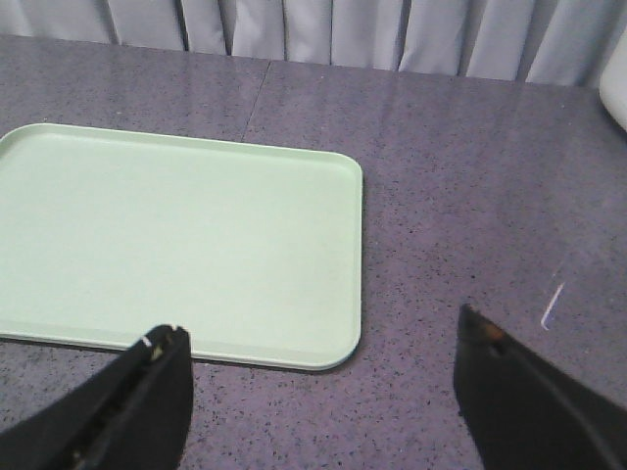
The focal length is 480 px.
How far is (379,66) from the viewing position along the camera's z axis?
716 mm

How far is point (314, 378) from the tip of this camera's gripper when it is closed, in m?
0.23

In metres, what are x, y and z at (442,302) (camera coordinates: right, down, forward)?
(0.107, 0.063, 0.391)

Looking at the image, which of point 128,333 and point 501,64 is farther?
point 501,64

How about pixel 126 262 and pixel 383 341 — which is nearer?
pixel 383 341

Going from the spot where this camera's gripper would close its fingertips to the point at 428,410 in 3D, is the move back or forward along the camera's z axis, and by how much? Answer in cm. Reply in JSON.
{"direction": "forward", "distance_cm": 20.4}

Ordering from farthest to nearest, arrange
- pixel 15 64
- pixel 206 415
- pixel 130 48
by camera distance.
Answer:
pixel 130 48 > pixel 15 64 > pixel 206 415

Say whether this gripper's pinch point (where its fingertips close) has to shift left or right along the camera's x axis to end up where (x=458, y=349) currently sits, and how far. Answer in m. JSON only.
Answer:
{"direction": "right", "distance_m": 0.031}

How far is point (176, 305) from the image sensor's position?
37.0cm

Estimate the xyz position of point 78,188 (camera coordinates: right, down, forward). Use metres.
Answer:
(-0.222, -0.034, 0.466)

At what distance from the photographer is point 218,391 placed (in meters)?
0.32

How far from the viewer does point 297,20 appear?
690mm

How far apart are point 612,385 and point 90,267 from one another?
1.317 feet

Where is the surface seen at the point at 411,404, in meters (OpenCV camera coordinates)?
(0.068, 0.121, 0.323)

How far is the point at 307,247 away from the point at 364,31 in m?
0.40

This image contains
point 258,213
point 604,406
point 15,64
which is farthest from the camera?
point 15,64

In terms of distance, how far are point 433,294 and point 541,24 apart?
0.47m

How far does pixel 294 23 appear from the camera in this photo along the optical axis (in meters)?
0.69

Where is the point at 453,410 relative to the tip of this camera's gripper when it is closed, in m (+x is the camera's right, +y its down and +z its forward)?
(0.091, 0.092, 0.205)

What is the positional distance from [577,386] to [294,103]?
57.7 centimetres

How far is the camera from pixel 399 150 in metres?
0.56

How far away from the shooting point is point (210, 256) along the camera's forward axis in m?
0.41

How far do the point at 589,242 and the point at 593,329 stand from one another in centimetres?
10.7

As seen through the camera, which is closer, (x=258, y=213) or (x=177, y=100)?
(x=258, y=213)

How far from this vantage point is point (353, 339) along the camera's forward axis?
349 millimetres

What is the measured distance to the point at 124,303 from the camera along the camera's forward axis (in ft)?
1.21

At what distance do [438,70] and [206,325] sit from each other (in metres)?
0.53
